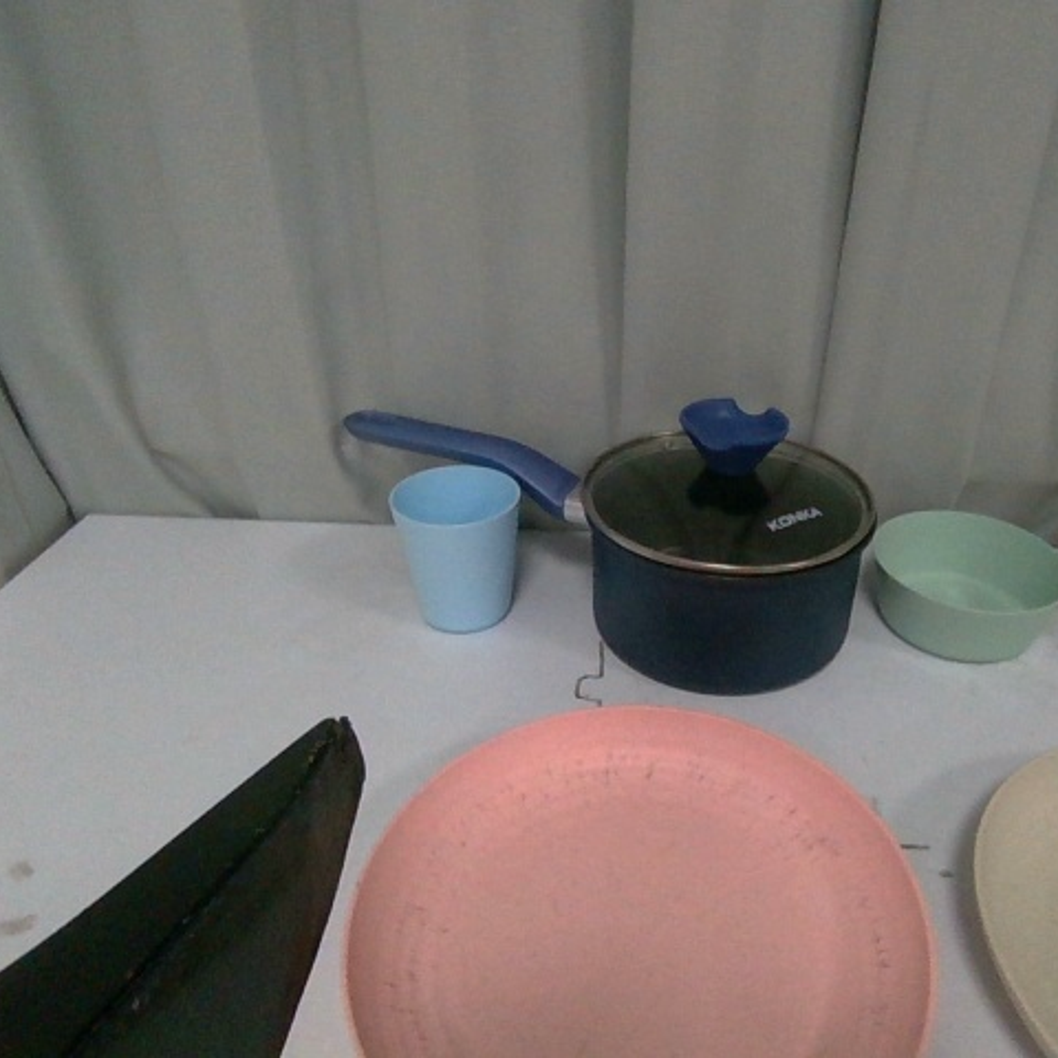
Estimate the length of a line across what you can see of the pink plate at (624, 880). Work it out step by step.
Actual size: about 22.3 cm
Edge pixels: (360, 881), (915, 881)
Apparent size = 915 - 360 = 555 px
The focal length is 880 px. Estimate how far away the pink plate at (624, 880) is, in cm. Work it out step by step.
Depth = focal length * actual size / apparent size = 880 * 22.3 / 555 = 35.4 cm
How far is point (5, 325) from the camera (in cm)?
55.4
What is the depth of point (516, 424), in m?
0.583
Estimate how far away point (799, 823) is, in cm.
40.3
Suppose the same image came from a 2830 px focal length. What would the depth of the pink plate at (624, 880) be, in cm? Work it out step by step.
Depth = focal length * actual size / apparent size = 2830 * 22.3 / 555 = 113.7 cm
